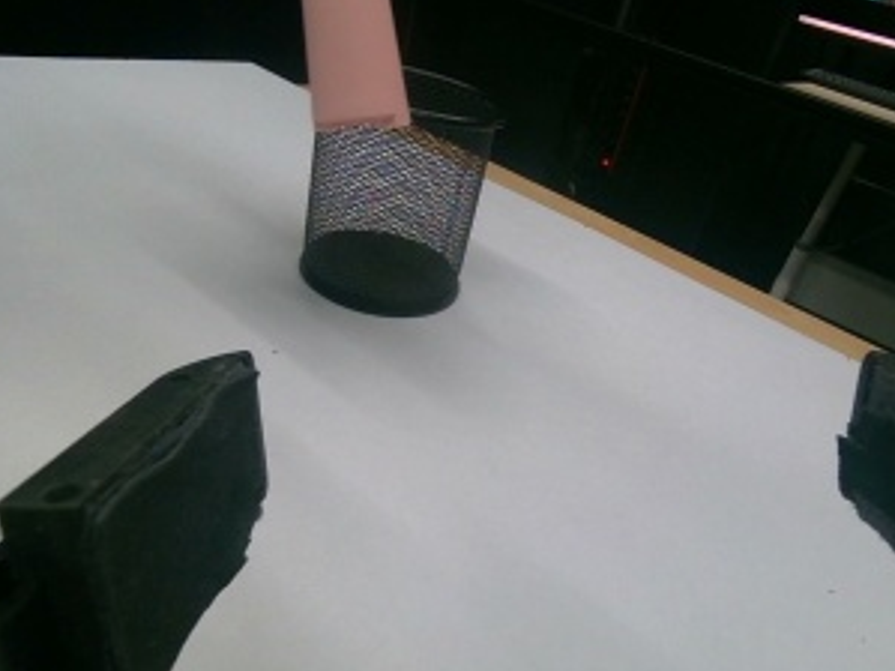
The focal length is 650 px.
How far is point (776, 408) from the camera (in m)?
0.329
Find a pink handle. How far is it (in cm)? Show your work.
Pixel: (348, 13)
Edge pixels: (310, 54), (396, 47)
Apparent size = sqrt((396 - 310)^2 + (54 - 47)^2) = 86 px
True size: about 2.5 cm
Distance = focal length * true size / apparent size = 650 * 2.5 / 86 = 18.9 cm
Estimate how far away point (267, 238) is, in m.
0.349
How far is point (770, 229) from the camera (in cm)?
162.0
